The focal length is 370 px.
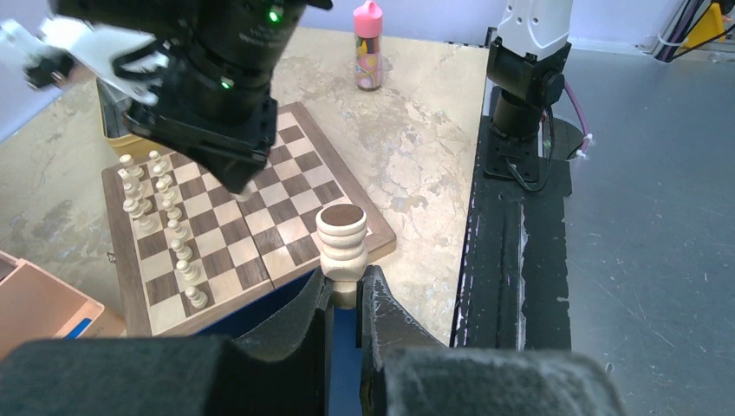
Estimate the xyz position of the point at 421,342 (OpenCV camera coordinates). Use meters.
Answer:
(0.010, 0.027, 0.077)

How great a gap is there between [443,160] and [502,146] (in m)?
0.08

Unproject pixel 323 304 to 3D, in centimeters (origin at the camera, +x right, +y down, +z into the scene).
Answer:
(-1.3, 2.5, 10.1)

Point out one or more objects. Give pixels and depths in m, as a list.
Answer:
- pink-capped bottle [369,52]: 0.569 m

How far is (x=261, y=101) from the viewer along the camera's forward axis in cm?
29.6

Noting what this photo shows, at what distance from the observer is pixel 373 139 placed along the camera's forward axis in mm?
552

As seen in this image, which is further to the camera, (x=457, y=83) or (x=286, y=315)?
(x=457, y=83)

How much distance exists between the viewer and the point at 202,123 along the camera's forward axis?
0.26 m

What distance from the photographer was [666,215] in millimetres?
450

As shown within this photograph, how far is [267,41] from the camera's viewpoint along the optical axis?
0.21m

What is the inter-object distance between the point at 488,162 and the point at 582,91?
0.808 feet

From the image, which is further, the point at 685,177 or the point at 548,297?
the point at 685,177

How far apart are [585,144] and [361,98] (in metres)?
0.34

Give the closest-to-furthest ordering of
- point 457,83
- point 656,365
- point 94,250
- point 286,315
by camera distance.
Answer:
point 286,315, point 656,365, point 94,250, point 457,83

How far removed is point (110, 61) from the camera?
0.23m

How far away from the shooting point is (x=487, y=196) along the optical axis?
0.48 metres

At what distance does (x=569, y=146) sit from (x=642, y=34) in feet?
1.11

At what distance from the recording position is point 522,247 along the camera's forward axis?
0.43 m
